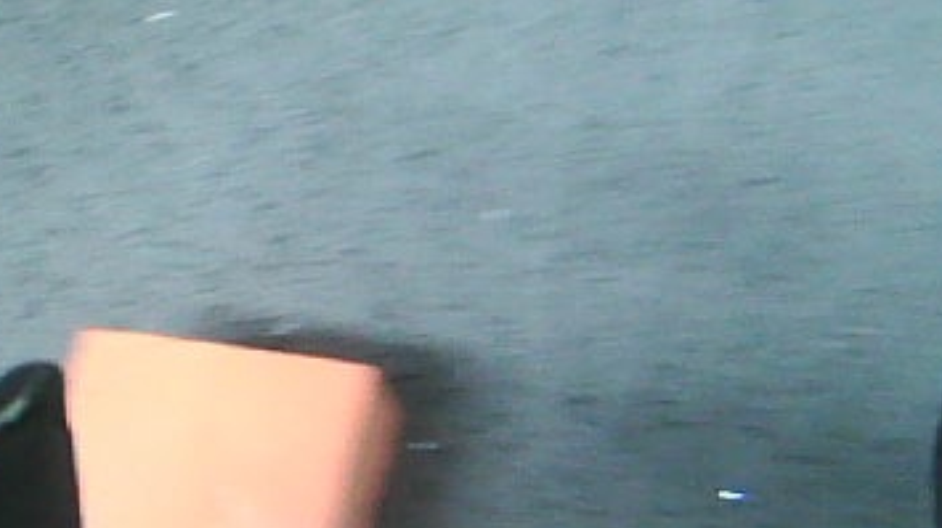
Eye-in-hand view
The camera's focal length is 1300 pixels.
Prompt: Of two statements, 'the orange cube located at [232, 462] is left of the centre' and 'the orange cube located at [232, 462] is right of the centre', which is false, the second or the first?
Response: the second

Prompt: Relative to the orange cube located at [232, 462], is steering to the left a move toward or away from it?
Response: toward

